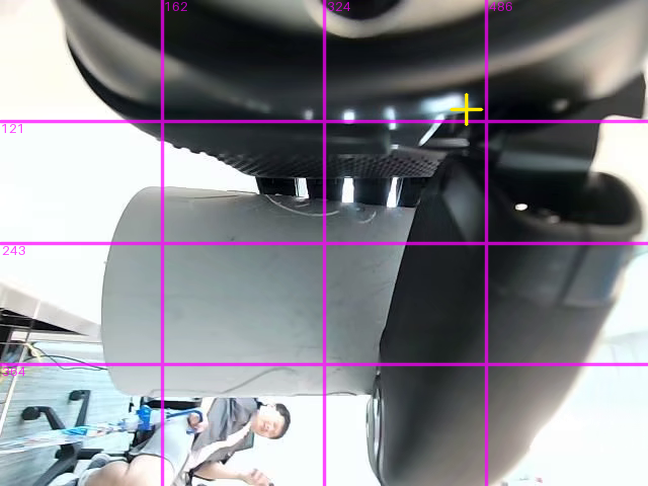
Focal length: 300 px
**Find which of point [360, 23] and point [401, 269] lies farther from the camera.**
point [401, 269]

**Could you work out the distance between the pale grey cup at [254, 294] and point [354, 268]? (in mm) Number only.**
28

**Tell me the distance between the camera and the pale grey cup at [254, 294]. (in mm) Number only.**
81

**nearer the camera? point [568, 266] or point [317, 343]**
point [568, 266]

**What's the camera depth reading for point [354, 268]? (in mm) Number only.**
83

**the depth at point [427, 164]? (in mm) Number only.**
66

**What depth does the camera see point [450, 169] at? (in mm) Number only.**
48

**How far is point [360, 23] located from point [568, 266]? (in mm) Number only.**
39

